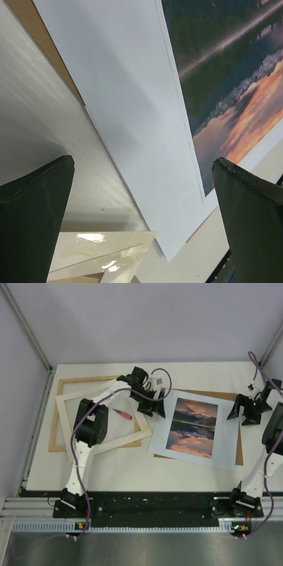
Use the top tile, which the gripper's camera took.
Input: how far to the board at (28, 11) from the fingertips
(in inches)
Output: Approx. 3.8 in
